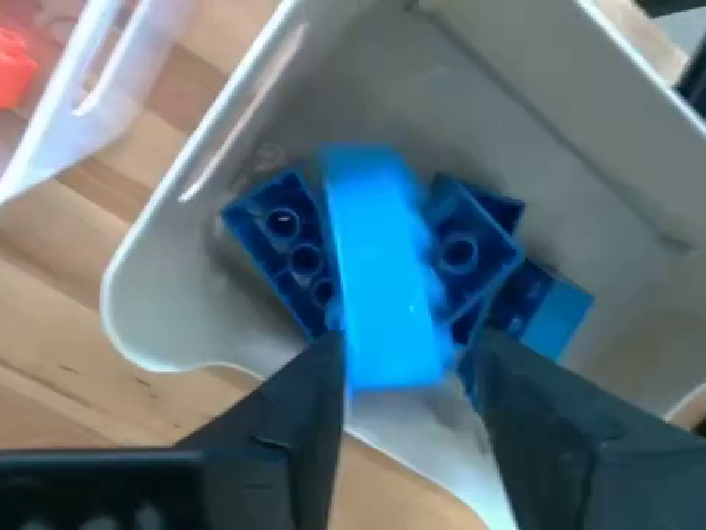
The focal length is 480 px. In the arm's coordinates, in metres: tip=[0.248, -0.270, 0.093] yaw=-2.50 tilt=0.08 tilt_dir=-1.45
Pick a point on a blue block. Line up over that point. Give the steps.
Blue block: pixel (383, 287)
Where the gripper would land: (415, 347)
Error right in the picture: about -0.007 m
Error up in the picture: about 0.011 m
Picture right, in the arm's axes = (cos(yaw), sin(yaw)) = (cos(-2.50), sin(-2.50)) = (-0.801, -0.598)
Picture up, in the arm's axes = (-sin(yaw), cos(yaw)) = (0.598, -0.801)
Move = error right * picture right + error up * picture up = -0.007 * (-0.801, -0.598) + 0.011 * (0.598, -0.801) = (0.012, -0.005) m
Goal = tip + move = (0.248, -0.270) + (0.012, -0.005) = (0.260, -0.275) m
Length of the move = sqrt(0.012^2 + (-0.005)^2) = 0.013 m
Lined up before moving (within 0.02 m)? 0.013 < 0.02, so yes
